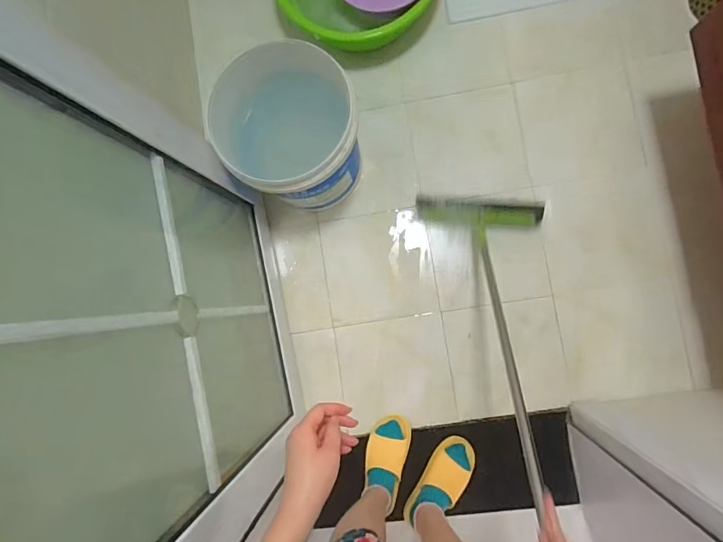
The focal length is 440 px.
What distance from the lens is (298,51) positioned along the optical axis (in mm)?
909

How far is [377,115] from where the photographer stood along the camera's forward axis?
3.842 feet

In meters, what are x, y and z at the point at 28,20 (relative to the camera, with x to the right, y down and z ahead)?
(-0.417, -0.314, 0.545)

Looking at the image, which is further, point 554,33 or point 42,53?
point 554,33

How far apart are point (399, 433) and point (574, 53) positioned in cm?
112.4

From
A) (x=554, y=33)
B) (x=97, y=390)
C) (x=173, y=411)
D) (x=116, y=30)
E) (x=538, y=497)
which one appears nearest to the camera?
(x=538, y=497)

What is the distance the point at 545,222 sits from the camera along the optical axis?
3.682ft

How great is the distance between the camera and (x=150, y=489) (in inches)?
31.47

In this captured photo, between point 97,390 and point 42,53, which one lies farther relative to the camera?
point 97,390

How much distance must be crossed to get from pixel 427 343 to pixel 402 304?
0.124 m

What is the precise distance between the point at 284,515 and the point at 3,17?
629 mm

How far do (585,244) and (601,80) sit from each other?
1.458ft

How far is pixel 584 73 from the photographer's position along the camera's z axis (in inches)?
46.21

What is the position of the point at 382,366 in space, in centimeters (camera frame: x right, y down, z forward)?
(5.7, 26.2, 118.9)

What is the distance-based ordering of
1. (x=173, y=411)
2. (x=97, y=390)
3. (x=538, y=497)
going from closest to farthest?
1. (x=538, y=497)
2. (x=97, y=390)
3. (x=173, y=411)

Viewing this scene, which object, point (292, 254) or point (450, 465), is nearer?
point (450, 465)

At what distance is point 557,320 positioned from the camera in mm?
1132

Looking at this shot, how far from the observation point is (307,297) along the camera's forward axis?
1.209 m

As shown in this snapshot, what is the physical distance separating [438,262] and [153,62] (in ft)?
3.080

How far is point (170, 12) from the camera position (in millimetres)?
1240

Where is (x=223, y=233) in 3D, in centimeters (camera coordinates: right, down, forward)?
(-31.8, -8.7, 100.0)

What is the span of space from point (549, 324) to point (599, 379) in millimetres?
184

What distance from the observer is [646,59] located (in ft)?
3.761
